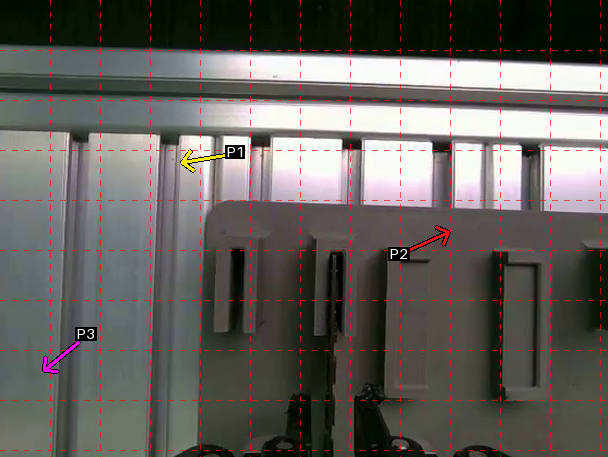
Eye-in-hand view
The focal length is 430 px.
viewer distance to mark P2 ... 18.1 cm
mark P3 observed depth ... 18.1 cm
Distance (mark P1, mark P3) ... 10.6 cm
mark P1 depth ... 18.6 cm
